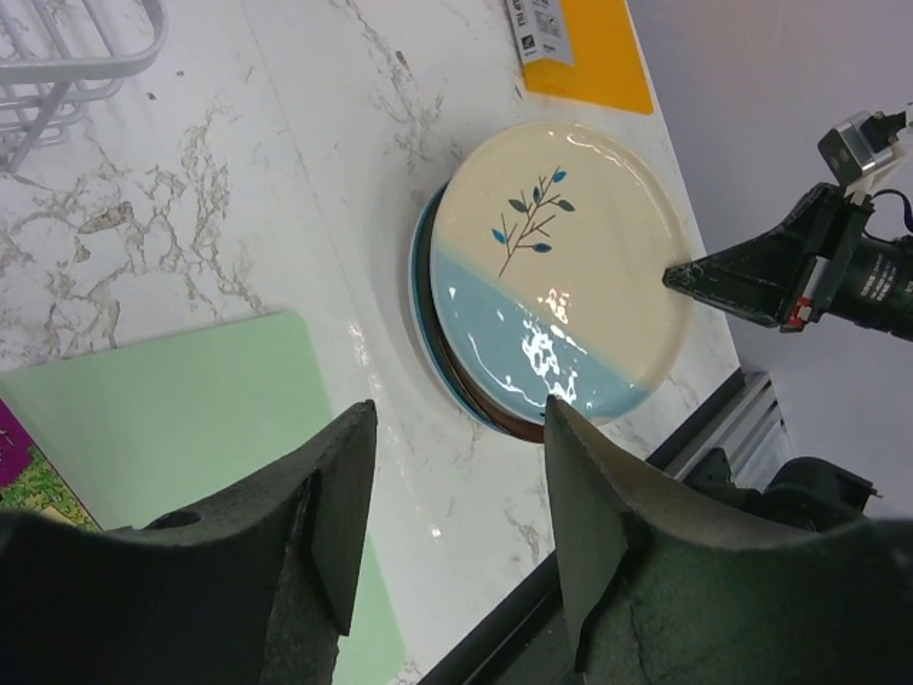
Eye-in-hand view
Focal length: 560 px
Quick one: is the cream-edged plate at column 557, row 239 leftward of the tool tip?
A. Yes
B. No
B. No
